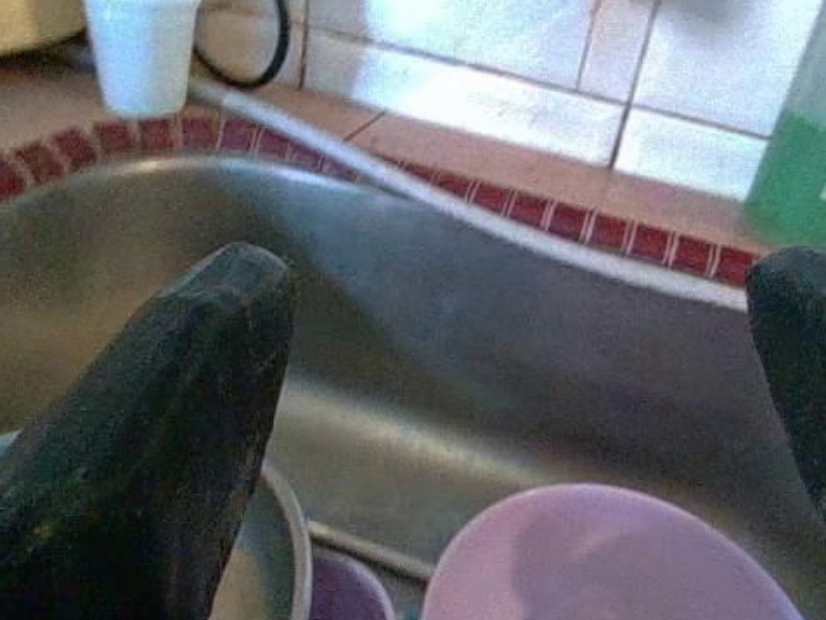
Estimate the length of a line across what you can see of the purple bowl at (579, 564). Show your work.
Real span: about 13.3 cm
Endpoints: (437, 564), (757, 564)
Apparent span = 757 - 437 = 320 px
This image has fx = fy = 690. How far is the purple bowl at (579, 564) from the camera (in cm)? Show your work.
Distance from the camera = focal length * real span / apparent span = 690 * 13.3 / 320 = 28.7 cm
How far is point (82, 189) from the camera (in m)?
0.304
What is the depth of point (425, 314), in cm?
34.4
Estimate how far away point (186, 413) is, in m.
0.063
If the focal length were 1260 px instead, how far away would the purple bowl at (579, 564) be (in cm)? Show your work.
Distance from the camera = focal length * real span / apparent span = 1260 * 13.3 / 320 = 52.4 cm
